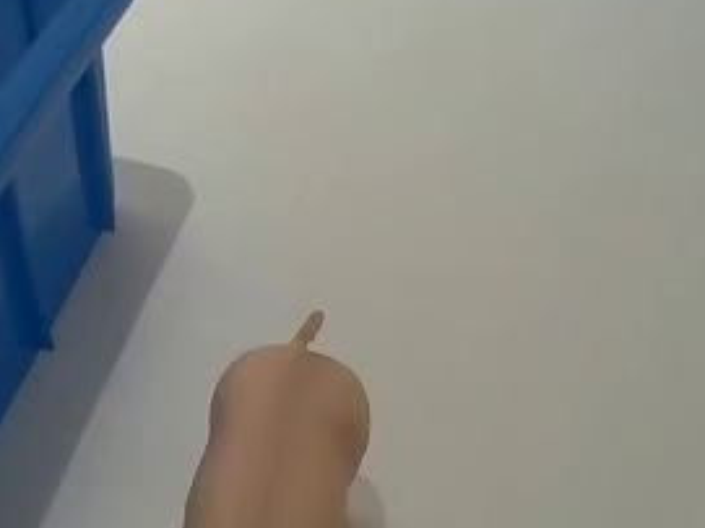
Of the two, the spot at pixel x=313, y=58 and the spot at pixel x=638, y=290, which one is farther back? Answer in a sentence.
Between the spot at pixel x=638, y=290 and the spot at pixel x=313, y=58, the one that lies farther from the camera is the spot at pixel x=313, y=58.
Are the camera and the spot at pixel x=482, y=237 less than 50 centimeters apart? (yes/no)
Yes.
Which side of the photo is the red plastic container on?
The left, but it's blue, not red.
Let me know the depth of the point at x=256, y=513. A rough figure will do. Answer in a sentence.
The point at x=256, y=513 is at a depth of 16 centimeters.
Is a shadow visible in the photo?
Yes, a shadow falls on the surface.
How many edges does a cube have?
12 edges
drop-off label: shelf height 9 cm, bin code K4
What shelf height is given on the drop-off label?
9 cm
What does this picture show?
A tan object shaped like a butternut squash, with a short stem, lies on a pale surface near a blue plastic container.
